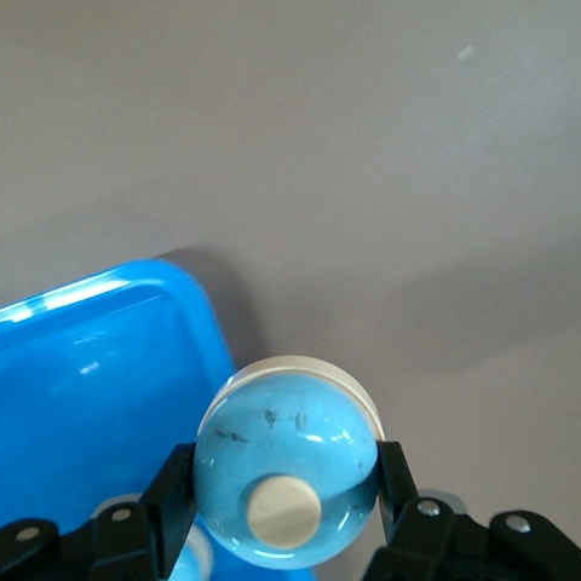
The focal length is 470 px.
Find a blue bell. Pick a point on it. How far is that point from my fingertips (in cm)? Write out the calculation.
Where the fingertips would meet: at (286, 462), depth ≈ 16.4 cm
Blue bell: at (281, 470), depth ≈ 12.7 cm
Ahead = object depth − fingertip depth = 12.7 − 16.4 = -3.7 cm
Right of the fingertips ≈ 0.1 cm
Down from the fingertips ≈ -1.1 cm
Straight-line distance = √(ahead² + right² + down²) = √((-3.7)² + 0.1² + (-1.1)²) = 3.9 cm
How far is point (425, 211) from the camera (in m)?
0.283
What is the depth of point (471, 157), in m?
0.278
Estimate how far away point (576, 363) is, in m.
0.293
